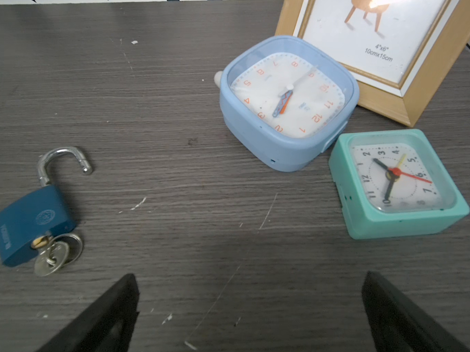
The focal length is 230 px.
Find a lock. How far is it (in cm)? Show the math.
Location: (35, 218)
Endpoints: (26, 195), (71, 230)
Apparent size = √((71 − 26)² + (230 − 195)²) = 57 px
Real size ≈ 3.9 cm
Distance from the camera = focal length × real size ÷ apparent size = 230 × 3.9 ÷ 57 = 15.7 cm
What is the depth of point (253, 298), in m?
0.13
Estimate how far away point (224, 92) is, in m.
0.16
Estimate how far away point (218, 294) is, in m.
0.13
